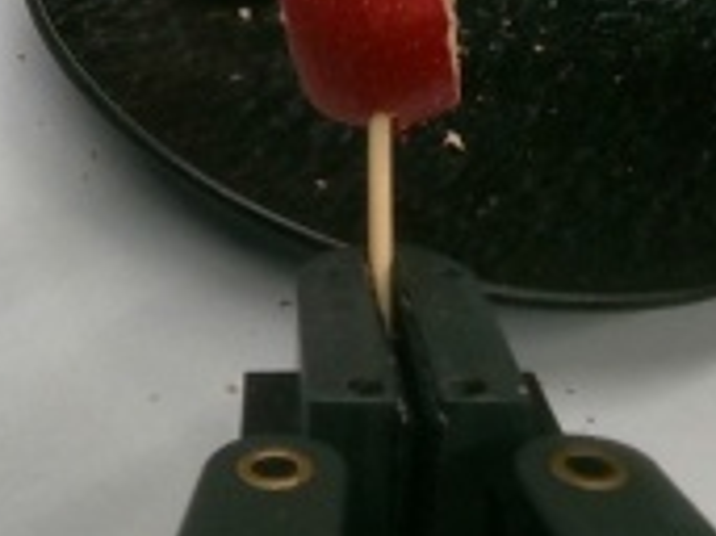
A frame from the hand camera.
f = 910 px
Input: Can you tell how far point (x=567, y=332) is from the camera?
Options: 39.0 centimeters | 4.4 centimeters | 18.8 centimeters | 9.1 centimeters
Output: 18.8 centimeters
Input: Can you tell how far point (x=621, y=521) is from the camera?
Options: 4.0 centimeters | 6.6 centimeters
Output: 6.6 centimeters
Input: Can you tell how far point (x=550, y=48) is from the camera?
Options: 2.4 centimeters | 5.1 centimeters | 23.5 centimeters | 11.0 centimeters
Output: 23.5 centimeters
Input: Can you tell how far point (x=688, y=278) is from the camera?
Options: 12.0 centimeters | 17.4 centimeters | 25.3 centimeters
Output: 17.4 centimeters
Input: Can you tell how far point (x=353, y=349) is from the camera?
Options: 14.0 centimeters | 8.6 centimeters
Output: 8.6 centimeters
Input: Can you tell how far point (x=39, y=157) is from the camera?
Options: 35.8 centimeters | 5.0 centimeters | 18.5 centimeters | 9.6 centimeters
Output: 18.5 centimeters
